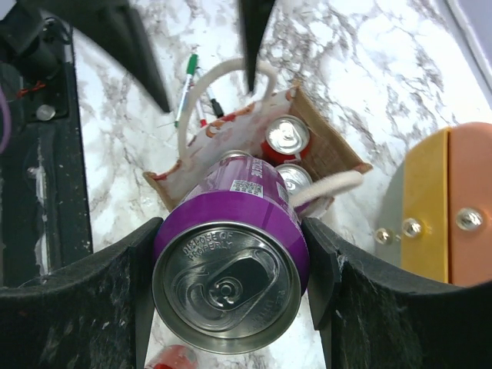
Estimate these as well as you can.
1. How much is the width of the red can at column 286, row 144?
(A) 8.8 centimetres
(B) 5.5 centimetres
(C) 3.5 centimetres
(B) 5.5 centimetres
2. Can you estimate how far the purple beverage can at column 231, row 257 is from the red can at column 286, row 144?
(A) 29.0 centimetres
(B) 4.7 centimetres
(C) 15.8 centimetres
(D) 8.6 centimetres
(A) 29.0 centimetres
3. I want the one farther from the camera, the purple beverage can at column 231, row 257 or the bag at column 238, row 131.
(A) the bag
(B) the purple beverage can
(A) the bag
